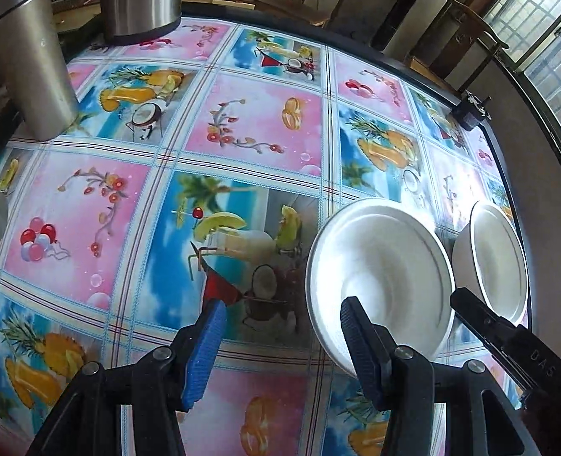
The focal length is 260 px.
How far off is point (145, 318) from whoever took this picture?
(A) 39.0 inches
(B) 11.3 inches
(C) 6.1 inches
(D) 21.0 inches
(C)
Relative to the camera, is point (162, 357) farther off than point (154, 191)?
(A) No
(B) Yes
(A)
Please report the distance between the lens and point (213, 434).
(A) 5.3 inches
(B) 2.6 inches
(A)
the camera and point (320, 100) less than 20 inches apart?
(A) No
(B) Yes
(B)
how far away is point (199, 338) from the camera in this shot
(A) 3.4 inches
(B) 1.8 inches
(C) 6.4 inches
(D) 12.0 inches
(A)
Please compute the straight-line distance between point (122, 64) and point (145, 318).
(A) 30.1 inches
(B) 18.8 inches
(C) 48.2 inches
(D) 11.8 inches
(D)
